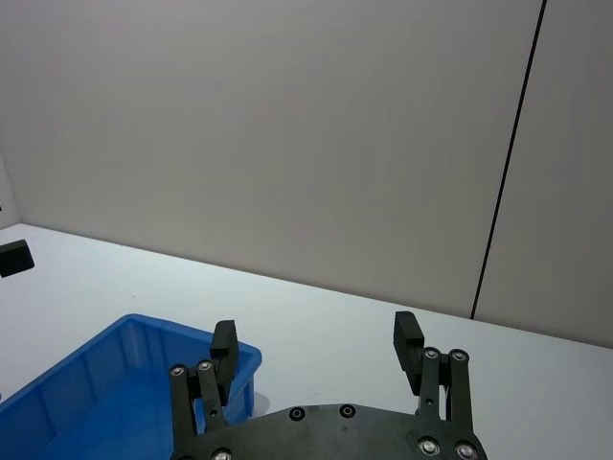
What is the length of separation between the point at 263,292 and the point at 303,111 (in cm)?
29.4

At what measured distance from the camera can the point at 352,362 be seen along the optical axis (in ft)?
1.573

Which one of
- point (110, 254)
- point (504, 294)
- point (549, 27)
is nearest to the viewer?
point (549, 27)

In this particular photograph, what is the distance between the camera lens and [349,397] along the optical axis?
429 millimetres

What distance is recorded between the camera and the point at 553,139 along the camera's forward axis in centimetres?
44.9

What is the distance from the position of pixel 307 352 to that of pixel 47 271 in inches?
19.47

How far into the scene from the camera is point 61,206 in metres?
0.813

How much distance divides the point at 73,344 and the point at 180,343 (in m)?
0.187

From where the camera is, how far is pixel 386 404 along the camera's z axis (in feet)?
1.378

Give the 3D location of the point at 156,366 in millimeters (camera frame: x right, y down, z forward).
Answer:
(-176, 162, 445)

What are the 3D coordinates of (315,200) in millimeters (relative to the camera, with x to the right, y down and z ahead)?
(17, -47, 594)

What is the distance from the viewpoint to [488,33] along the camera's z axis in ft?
1.428

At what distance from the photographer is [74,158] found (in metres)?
0.744

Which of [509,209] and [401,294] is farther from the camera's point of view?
[401,294]

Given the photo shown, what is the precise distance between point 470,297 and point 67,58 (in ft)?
2.579

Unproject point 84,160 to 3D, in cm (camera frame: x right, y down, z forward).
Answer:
(-43.2, -13.8, 73.5)

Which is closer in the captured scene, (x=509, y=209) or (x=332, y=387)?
(x=332, y=387)

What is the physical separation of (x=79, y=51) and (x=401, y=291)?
2.232ft

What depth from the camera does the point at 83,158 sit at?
73.4 centimetres

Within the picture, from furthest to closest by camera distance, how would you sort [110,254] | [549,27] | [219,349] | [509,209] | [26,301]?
[110,254]
[26,301]
[509,209]
[549,27]
[219,349]

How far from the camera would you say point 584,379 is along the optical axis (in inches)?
18.07

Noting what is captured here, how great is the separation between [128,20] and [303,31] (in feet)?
0.974

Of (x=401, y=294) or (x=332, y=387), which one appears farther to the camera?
(x=401, y=294)
